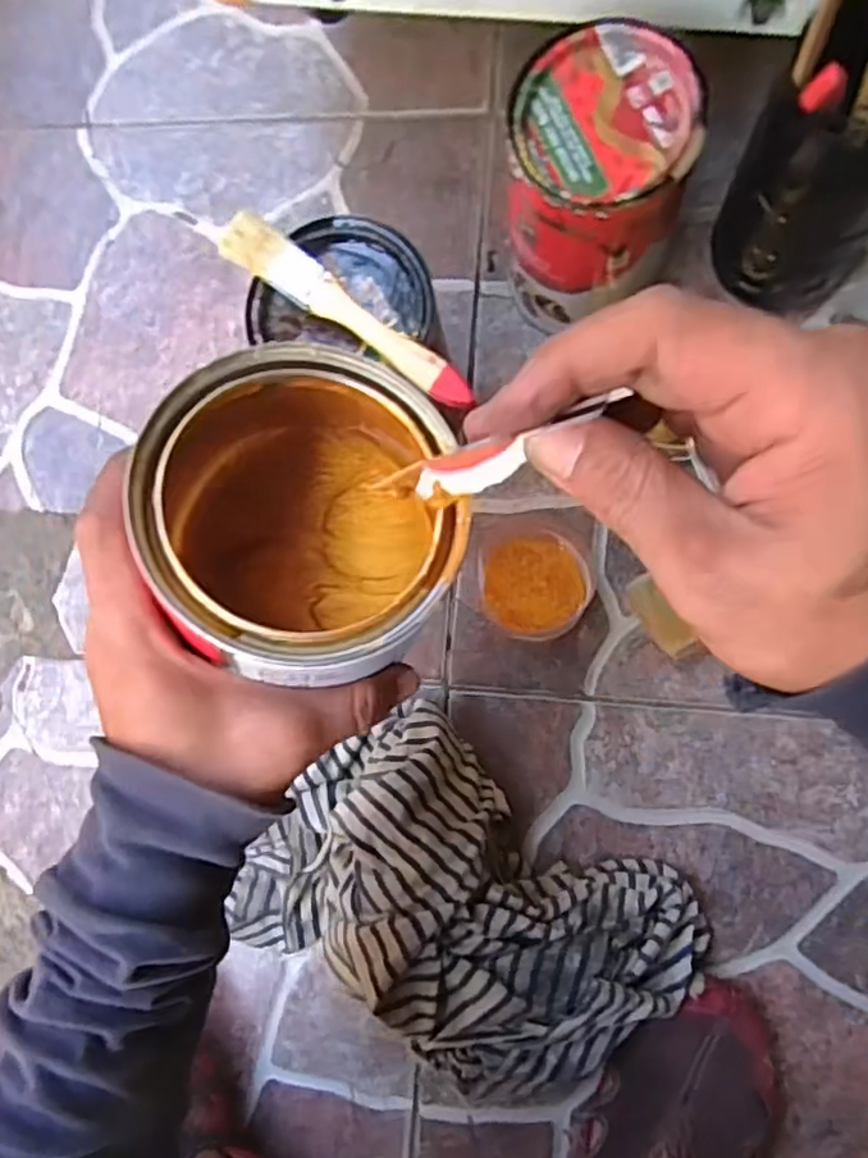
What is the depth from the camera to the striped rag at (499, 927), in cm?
45.6
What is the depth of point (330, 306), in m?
0.39
